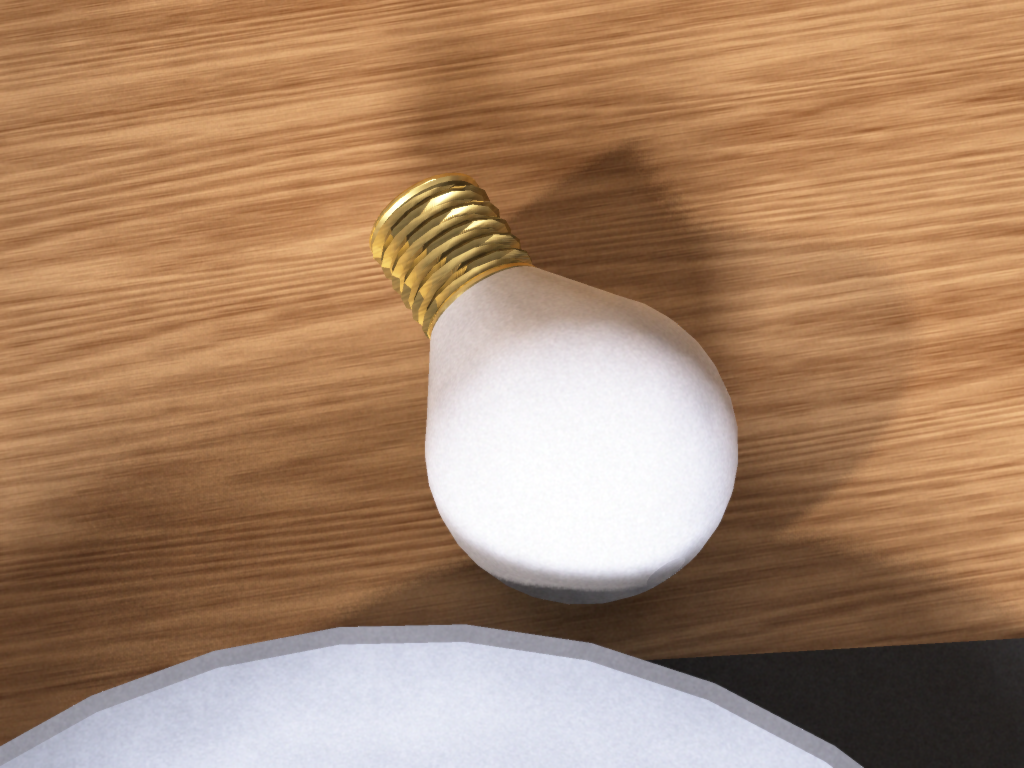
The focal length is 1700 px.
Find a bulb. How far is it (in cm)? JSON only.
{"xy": [554, 408], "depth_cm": 28.5}
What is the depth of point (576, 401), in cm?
28.5
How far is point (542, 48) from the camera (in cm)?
38.8
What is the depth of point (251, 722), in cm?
28.5
